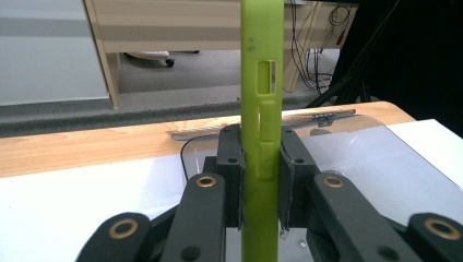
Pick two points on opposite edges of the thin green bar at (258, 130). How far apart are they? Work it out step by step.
Real size ≈ 1.4 cm
Endpoints: (241, 130), (280, 130)
Size in the image = 280 − 241 = 39 px
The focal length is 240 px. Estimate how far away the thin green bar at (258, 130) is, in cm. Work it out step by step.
Distance = focal length × real size / size in the image = 240 × 1.4 / 39 = 8.6 cm
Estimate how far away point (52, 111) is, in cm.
128.3
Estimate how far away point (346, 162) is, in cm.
33.0
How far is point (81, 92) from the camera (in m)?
1.266
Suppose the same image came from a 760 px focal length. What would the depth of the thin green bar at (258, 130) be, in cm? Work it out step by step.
Distance = focal length × real size / size in the image = 760 × 1.4 / 39 = 27.3 cm
